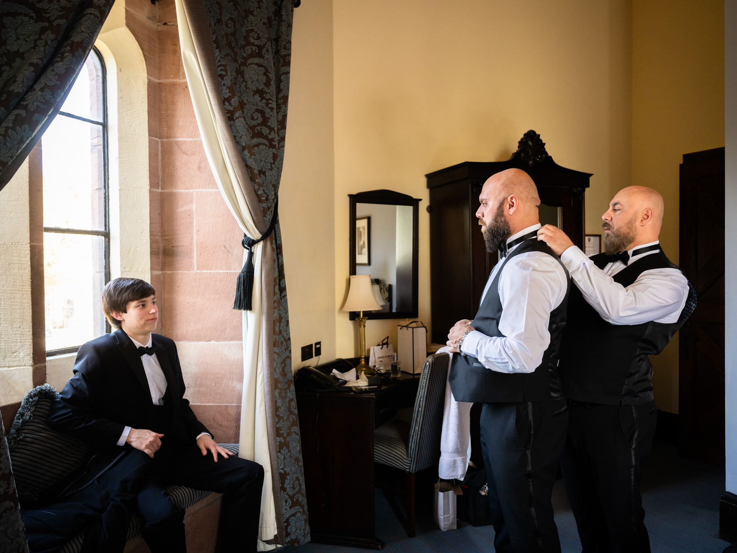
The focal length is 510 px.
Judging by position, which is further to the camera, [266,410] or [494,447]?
[266,410]

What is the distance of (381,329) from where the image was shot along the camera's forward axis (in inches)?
153

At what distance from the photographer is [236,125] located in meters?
2.59

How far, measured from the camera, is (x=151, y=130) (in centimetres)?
289

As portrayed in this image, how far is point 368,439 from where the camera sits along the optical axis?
2.89 meters

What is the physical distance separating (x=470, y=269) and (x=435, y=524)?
5.44ft

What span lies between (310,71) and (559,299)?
2.34 metres

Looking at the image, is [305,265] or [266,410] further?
[305,265]

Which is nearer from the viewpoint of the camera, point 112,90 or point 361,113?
point 112,90

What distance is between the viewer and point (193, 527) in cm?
236

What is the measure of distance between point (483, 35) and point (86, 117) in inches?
121

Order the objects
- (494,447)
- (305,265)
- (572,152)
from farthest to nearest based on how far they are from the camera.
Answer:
1. (572,152)
2. (305,265)
3. (494,447)

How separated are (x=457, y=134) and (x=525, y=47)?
107 centimetres

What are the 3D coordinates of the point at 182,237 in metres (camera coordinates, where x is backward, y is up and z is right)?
(-2.93, 0.22, -1.05)

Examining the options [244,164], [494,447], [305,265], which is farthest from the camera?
[305,265]

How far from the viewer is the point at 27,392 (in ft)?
7.61

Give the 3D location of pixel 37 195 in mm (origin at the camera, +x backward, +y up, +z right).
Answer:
(-2382, 367, -1498)

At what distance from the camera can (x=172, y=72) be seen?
292 centimetres

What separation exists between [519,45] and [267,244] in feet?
10.0

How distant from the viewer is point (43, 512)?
193 cm

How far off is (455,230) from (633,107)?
2.62 metres

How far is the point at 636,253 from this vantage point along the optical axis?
2.16m

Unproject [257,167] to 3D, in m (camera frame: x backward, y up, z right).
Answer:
(-2.69, 0.56, -0.58)
